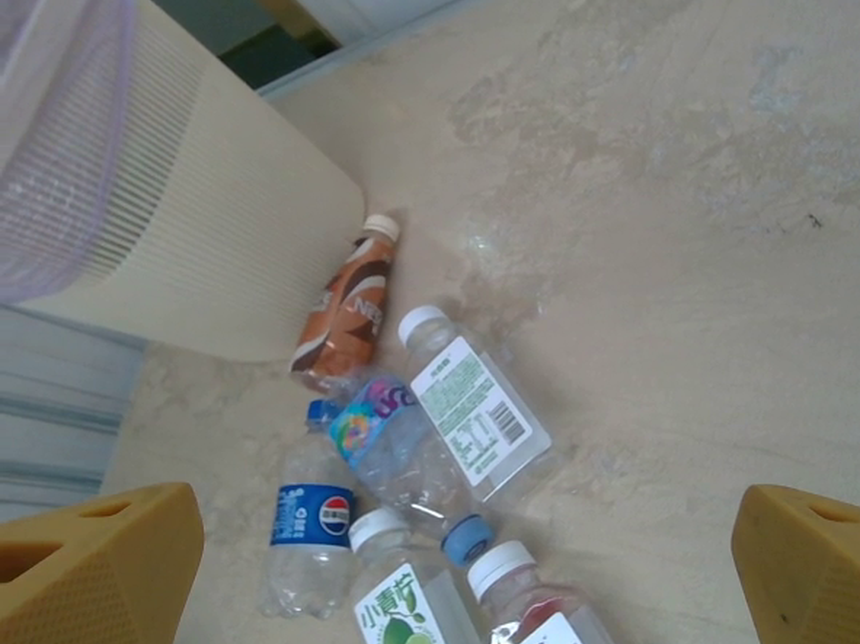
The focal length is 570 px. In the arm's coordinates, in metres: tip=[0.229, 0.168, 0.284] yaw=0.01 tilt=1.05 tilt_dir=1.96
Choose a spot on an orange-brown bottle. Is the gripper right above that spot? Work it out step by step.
Orange-brown bottle: pixel (344, 322)
Where the gripper would land: (754, 568)
Gap right in the image: about -0.260 m
Gap up in the image: about 0.185 m
Image right, in the arm's axes = (cos(yaw), sin(yaw)) = (cos(0.01), sin(0.01)) = (1.000, 0.010)
Image up, in the arm's axes = (-sin(yaw), cos(yaw)) = (-0.010, 1.000)
Move = gap right * image right + gap up * image up = -0.260 * (1.000, 0.010) + 0.185 * (-0.010, 1.000) = (-0.262, 0.182) m
Goal = tip + move = (0.229, 0.168) + (-0.262, 0.182) = (-0.033, 0.350) m
Length of the move = sqrt((-0.262)^2 + 0.182^2) = 0.319 m
Lined up (within 0.02 m)? 0.319 >= 0.02, so no
